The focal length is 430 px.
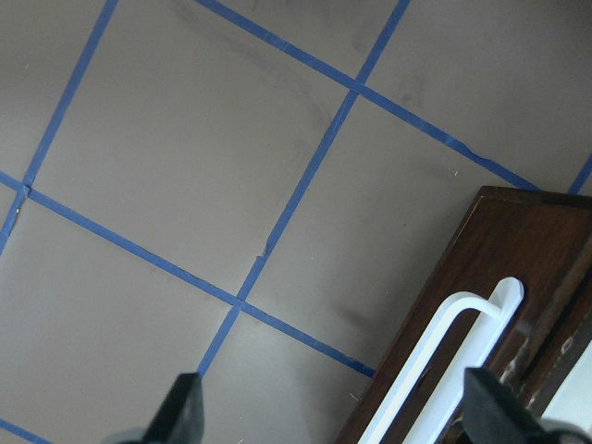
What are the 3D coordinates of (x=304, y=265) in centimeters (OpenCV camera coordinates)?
(0.4, 4.7, 43.3)

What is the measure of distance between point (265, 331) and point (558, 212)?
0.289m

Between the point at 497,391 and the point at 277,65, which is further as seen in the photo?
the point at 277,65

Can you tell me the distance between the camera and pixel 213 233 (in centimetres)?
42.8

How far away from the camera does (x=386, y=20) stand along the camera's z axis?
40.2cm

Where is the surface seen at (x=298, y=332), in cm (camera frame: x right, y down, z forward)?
(-0.3, 11.7, 44.2)

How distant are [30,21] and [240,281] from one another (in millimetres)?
318

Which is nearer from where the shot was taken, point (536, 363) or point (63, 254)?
point (536, 363)

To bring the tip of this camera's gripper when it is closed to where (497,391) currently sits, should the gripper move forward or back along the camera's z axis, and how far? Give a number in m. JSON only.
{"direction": "back", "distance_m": 0.034}

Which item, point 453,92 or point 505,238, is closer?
point 505,238

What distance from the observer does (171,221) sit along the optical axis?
1.399 ft

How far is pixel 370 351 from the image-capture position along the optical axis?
17.55 inches

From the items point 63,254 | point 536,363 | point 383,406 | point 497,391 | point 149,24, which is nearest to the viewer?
point 497,391

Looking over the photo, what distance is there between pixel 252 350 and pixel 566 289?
0.304m

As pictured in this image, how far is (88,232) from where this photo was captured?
1.402 feet

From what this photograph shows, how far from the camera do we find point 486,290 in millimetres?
313

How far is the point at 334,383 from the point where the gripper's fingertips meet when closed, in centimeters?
31.3

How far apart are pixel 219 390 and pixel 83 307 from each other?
0.541 feet

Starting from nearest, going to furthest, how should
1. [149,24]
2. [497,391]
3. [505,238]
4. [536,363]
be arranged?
1. [497,391]
2. [536,363]
3. [505,238]
4. [149,24]

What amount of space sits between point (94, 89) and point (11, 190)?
0.131 m

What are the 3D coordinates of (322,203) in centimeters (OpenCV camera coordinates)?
(2.1, -1.5, 42.5)

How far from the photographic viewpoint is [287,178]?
0.421 metres

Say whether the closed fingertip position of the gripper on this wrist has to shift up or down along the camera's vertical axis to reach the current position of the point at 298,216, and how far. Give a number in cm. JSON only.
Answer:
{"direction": "up", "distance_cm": 6.2}

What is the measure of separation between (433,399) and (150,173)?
1.045 ft

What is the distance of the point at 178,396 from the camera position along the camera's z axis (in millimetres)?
127

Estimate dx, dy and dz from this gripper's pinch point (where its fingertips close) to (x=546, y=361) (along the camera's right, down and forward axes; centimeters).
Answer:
(12.1, 1.7, 7.0)

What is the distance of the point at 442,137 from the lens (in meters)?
0.417
